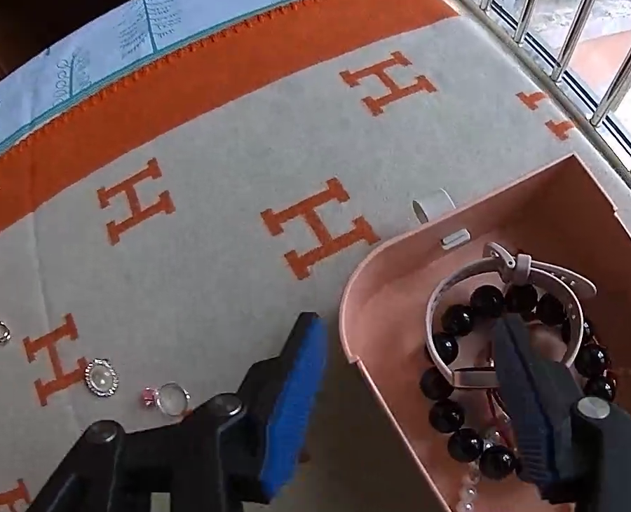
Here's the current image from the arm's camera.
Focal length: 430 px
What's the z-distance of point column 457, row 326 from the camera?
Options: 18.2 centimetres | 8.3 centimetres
18.2 centimetres
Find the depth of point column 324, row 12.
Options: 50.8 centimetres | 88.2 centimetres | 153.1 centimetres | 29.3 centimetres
29.3 centimetres
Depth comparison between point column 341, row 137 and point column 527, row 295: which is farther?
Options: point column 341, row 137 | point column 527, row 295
point column 341, row 137
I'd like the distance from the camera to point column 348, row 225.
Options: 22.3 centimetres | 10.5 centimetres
22.3 centimetres
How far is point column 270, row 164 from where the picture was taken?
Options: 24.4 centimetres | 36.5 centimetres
24.4 centimetres
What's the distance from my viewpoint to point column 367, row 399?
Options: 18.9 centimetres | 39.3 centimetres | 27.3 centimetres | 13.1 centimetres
18.9 centimetres
